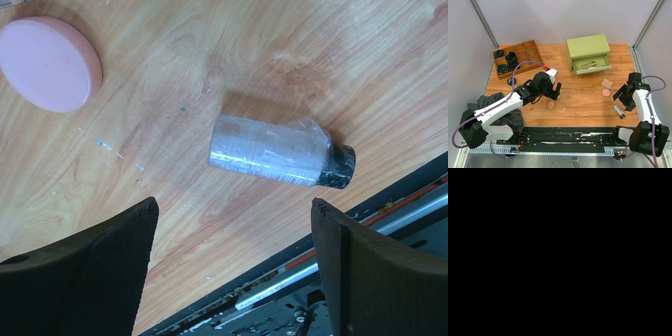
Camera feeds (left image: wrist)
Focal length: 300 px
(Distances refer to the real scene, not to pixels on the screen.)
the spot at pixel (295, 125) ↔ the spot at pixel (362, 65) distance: 2 inches
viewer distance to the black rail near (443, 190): 9 inches
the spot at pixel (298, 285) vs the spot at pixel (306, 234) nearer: the spot at pixel (306, 234)
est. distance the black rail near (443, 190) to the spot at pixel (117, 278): 10 inches
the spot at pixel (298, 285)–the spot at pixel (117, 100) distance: 9 inches
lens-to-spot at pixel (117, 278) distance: 4 inches
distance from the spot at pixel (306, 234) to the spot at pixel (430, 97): 6 inches
